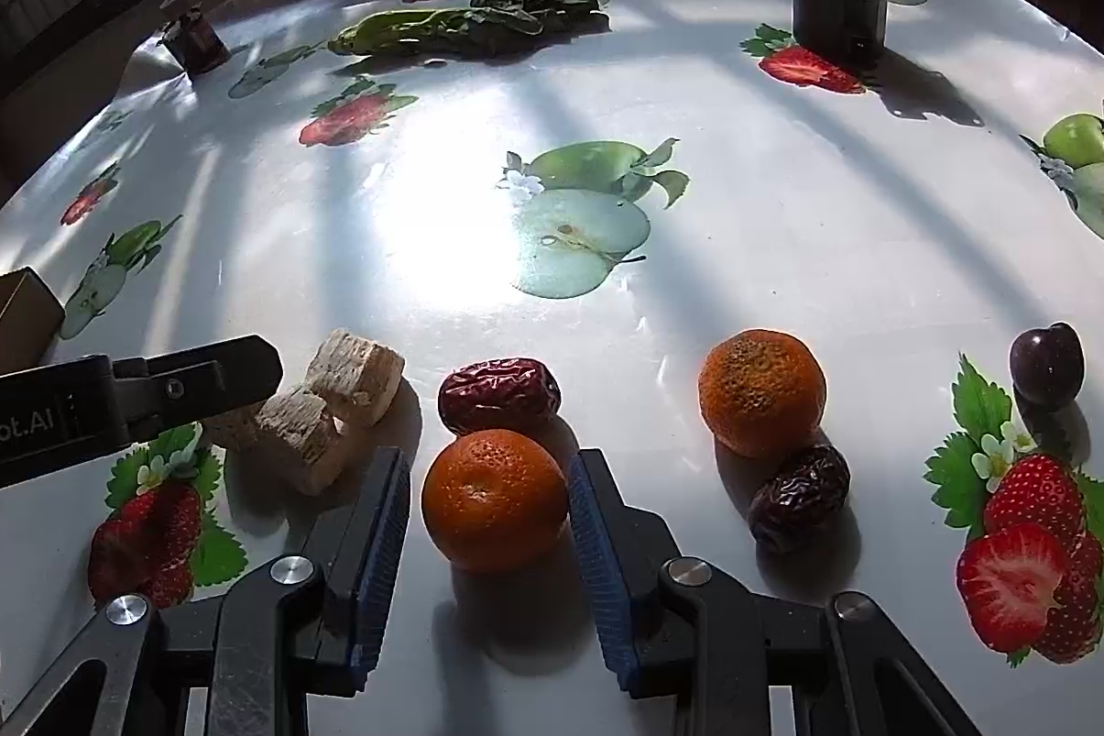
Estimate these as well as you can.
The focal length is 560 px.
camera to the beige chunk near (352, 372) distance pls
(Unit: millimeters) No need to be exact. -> 153 millimeters
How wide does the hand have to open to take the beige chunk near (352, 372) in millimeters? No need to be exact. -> 25 millimeters
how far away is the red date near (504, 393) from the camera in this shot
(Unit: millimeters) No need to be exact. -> 141 millimeters
